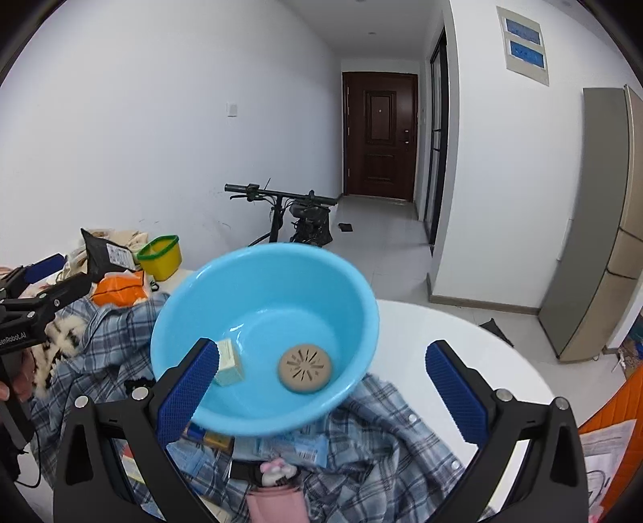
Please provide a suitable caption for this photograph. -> A robotic gripper faces a cluttered white table in a home with a hallway beyond.
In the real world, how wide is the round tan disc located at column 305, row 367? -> 8.0 centimetres
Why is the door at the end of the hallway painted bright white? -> The door at the end of the hallway is not white; it is dark reddish brown.
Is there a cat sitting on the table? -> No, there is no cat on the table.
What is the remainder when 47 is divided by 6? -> The remainder is 5.
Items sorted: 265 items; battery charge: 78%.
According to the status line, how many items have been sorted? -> 265 items
